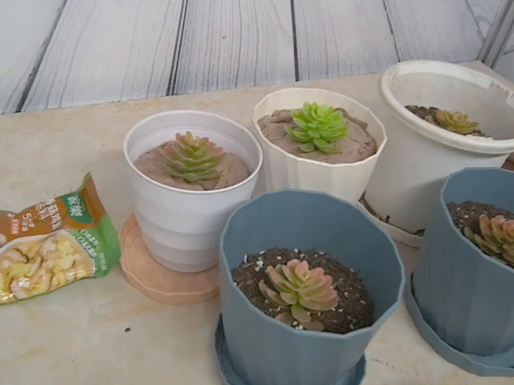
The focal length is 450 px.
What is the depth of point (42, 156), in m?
0.572
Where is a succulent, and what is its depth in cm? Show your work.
Position in the image: (298, 289)
Edge pixels: (270, 281), (332, 307)
Span in pixels = sqrt((332 - 270)**2 + (307 - 281)**2) = 67 px
True span ~ 5.1 cm
Distance from the camera = focal length * true span / span in pixels = 450 * 5.1 / 67 = 34.3 cm
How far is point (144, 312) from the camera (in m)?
0.427
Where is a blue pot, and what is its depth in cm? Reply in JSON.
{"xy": [482, 305], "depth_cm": 37.3}
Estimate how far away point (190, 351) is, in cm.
40.4
